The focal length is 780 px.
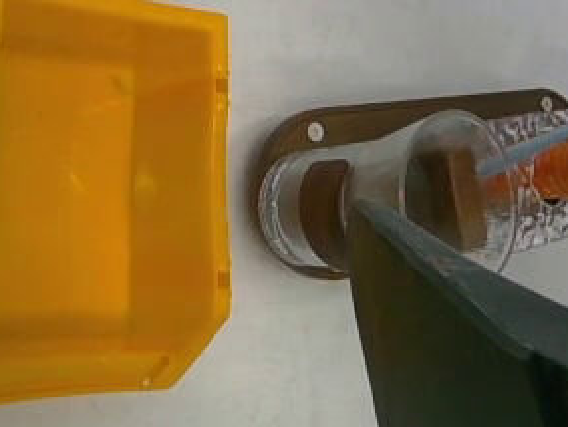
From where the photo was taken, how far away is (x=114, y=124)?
40.6 centimetres

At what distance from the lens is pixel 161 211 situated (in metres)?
0.386

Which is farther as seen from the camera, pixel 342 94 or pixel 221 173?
pixel 342 94

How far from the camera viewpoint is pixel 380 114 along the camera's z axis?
490 millimetres

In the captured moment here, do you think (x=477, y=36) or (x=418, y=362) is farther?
(x=477, y=36)

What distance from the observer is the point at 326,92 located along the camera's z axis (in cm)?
50.1

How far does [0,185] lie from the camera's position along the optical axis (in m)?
0.367

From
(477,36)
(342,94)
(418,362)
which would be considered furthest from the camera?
(477,36)

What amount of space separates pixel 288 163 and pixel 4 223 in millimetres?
153

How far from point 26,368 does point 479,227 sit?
0.236 m

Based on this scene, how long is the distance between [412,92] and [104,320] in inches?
10.68

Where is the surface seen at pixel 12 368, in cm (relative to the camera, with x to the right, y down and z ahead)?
(-11.5, 6.6, 32.7)

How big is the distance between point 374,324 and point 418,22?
1.494 feet

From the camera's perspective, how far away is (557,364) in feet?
0.254

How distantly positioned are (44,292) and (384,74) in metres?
0.274

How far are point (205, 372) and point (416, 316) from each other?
34.6 cm

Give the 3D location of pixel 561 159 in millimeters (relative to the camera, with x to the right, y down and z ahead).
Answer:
(154, -31, 459)

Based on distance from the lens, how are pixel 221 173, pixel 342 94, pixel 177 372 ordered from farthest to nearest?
pixel 342 94
pixel 177 372
pixel 221 173

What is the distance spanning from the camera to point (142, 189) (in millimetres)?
402

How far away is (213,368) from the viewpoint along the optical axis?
446 mm

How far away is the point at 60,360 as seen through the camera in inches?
13.37

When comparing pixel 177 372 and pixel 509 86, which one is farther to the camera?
pixel 509 86

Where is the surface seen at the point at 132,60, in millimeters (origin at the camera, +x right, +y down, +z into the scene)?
(-78, -78, 391)
